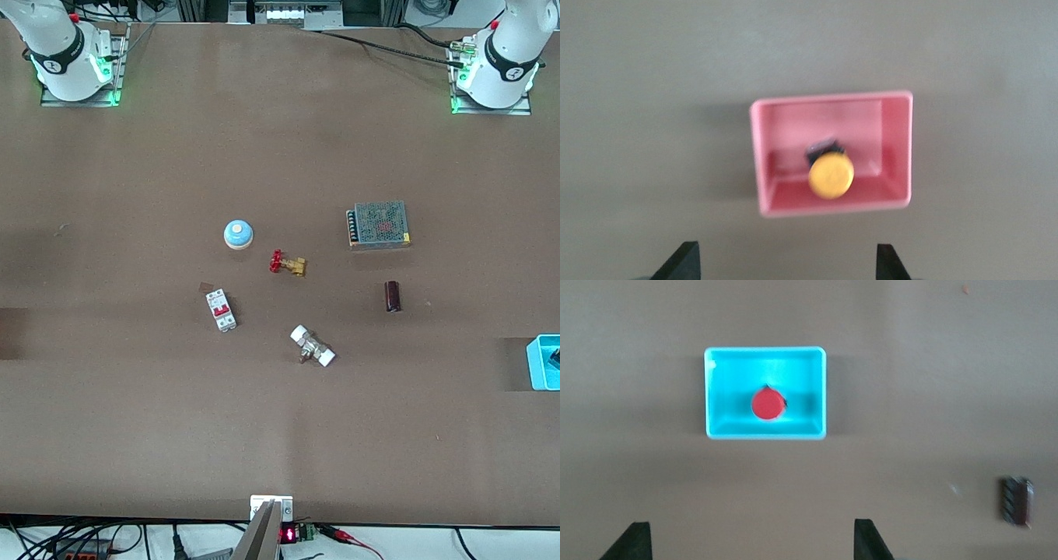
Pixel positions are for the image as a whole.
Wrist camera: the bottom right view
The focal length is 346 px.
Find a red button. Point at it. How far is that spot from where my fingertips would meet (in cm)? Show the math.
Where the fingertips would meet: at (754, 528), depth ≈ 16.4 cm
Red button: at (766, 405), depth ≈ 40.2 cm
Forward = object depth - fingertip depth = 40.2 - 16.4 = 23.8 cm
Right of the fingertips ≈ -0.1 cm
Down from the fingertips ≈ -5.5 cm
Straight-line distance = √(forward² + right² + down²) = √(23.8² + (-0.1)² + (-5.5)²) = 24.4 cm
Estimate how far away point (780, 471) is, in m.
0.487
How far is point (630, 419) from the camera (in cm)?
49.0
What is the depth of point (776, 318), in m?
0.472
